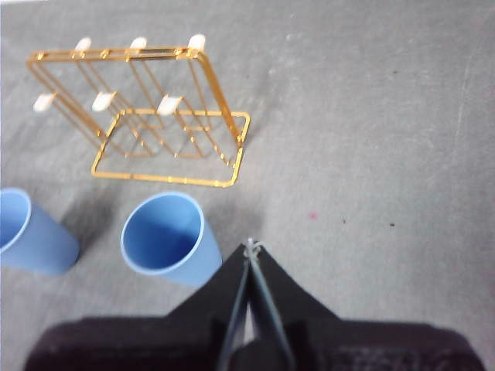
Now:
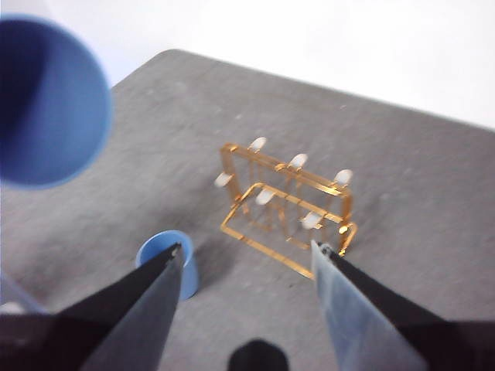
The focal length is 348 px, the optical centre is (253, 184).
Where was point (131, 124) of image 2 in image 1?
out of view
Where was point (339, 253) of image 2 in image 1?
[238, 148]
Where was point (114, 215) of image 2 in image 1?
out of view
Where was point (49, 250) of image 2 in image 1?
out of view
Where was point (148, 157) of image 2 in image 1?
out of view
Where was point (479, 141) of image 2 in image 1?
out of view
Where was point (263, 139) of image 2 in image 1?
[91, 37]
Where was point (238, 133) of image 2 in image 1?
[86, 65]
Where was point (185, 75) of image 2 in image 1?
[6, 28]
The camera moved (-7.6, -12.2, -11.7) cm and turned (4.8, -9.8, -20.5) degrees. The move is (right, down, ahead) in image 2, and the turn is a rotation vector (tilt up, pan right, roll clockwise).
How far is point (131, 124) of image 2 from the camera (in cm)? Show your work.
Match in image 1: out of view, so can't triangulate
Depth ≈ 90.5 cm
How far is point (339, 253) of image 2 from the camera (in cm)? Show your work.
Match in image 1: (238, 148)
Lens distortion: small
Without the rotation = (238, 148) rotated by (-4.8, 9.8, 20.5) degrees = (305, 184)
Disparity in y = 184 - 253 = -69 px
Pixels from centre = 184 - 184 = 0 px
Depth = (focal length × move down - pixels from centre × move ahead) / disparity = (348 × (-12.2) - 0 × (-11.7)) / (-69) = (-4245.6 - 0) / (-69) = -4245.6 / (-69) = 61.5 cm
